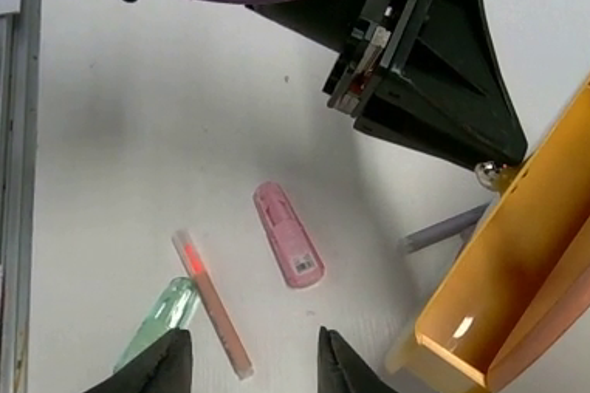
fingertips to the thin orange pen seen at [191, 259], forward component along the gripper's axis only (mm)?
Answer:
209 millimetres
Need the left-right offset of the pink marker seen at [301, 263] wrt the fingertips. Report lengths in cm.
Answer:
Right by 2 centimetres
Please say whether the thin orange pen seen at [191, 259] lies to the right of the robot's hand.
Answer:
No
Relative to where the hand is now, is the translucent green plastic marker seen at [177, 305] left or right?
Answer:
Left
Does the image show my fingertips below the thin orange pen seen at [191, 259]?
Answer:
Yes
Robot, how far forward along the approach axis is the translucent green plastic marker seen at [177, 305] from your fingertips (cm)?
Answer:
18 centimetres
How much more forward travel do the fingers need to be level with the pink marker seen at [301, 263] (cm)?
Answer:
20 centimetres
